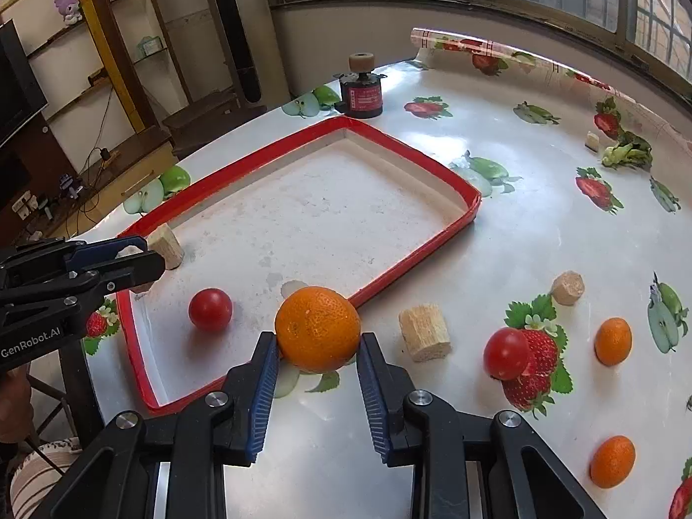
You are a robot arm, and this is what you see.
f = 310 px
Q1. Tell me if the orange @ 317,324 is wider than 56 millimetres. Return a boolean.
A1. false

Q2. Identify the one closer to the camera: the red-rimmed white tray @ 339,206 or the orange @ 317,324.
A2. the orange

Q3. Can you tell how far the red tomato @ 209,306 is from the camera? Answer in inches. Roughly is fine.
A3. approx. 8 inches

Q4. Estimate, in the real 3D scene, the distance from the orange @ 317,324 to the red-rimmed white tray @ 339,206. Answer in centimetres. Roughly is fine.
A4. approx. 19 centimetres

